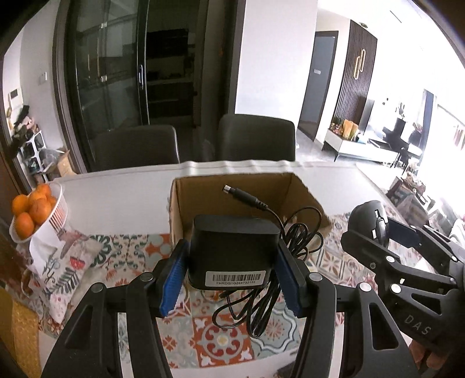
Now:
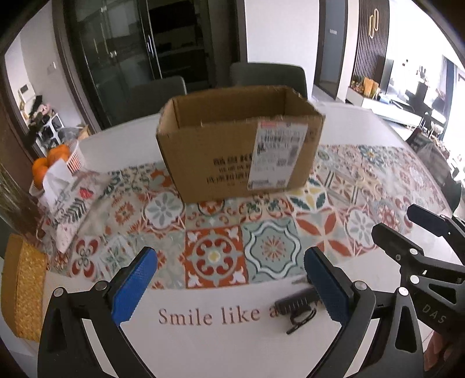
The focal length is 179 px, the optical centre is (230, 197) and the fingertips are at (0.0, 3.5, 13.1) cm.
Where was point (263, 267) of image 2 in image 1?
[265, 346]
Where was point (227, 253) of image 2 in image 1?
[234, 337]
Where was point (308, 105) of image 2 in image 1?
[310, 195]
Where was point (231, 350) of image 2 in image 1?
out of view
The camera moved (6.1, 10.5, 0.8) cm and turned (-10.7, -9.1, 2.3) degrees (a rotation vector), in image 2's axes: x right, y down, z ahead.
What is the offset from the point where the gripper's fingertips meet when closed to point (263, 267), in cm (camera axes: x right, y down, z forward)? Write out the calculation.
Same point in image 1: (265, 346)
Lens distortion: too large to triangulate
Estimated depth ≈ 25.0 cm
Right of the camera ≈ 4.9 cm
Down from the camera ≈ 10.5 cm
From the fingertips = (right, down, depth) - fingertips = (4.9, 10.5, 25.0) - (0.0, 3.5, 13.1) = (4.9, 7.0, 11.9) cm
Between the fingers? no
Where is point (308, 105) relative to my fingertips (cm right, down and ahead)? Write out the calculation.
Same point in image 1: (310, 195)
Lens distortion: too large to triangulate
Estimated depth ≈ 24.4 cm
Right of the camera ≈ 12.7 cm
Down from the camera ≈ -15.1 cm
From the fingertips = (right, down, depth) - fingertips = (12.7, -15.1, 24.4) - (0.0, 3.5, 13.1) = (12.7, -18.6, 11.3) cm
Between the fingers? no
